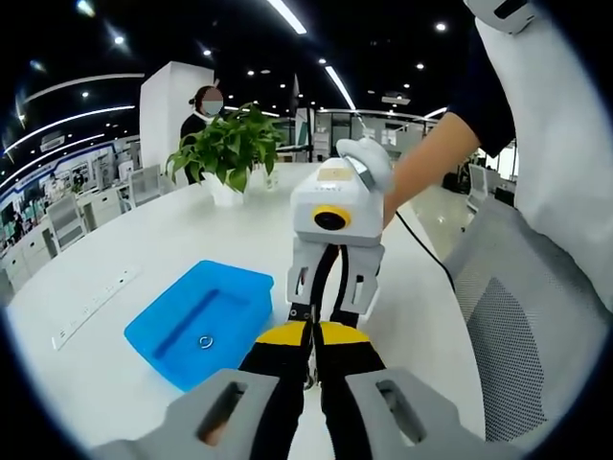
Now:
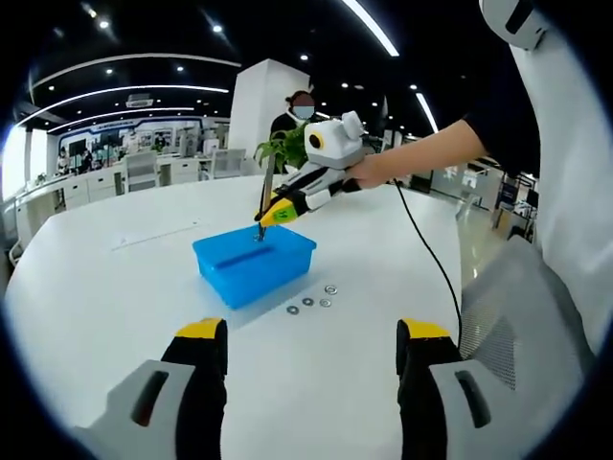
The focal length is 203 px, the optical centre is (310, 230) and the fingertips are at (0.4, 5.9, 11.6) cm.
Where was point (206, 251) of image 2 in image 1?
[142, 334]
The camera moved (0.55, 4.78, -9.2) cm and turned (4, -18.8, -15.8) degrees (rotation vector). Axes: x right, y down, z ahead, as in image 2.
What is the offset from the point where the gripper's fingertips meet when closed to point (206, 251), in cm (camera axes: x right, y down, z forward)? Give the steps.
Same point in image 1: (142, 334)
Lens distortion: too large to triangulate
Depth ≈ 29.4 cm
Right of the camera ≈ -16.7 cm
Down from the camera ≈ 3.4 cm
Offset = (right, down, depth) − fingertips = (-16.7, 3.4, 29.4) − (0.4, 5.9, 11.6) = (-17.1, -2.5, 17.8) cm
Is that point where the fingertips would close? no
